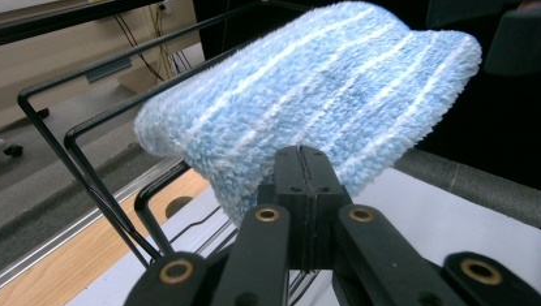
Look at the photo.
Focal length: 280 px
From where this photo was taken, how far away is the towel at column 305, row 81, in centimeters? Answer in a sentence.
The camera is 13.9 centimetres from the towel at column 305, row 81.
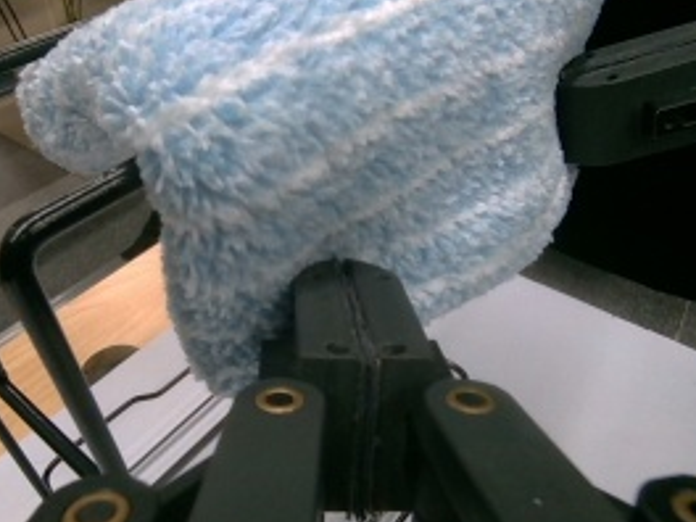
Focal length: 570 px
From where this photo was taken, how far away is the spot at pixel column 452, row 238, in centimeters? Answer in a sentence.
The camera is 12.4 centimetres from the spot at pixel column 452, row 238.
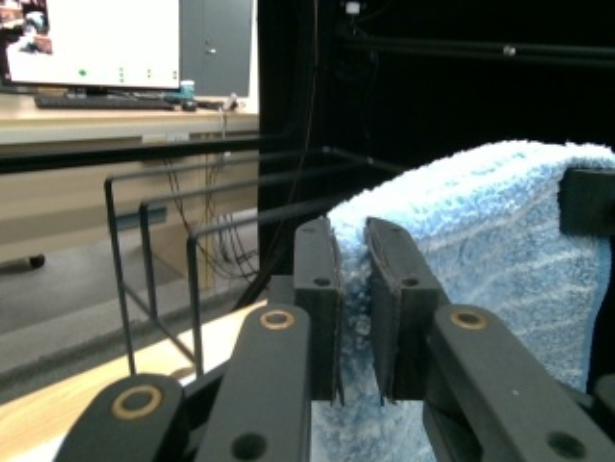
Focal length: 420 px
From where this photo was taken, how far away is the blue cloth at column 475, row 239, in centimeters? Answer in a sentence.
The camera is 14.8 centimetres from the blue cloth at column 475, row 239.
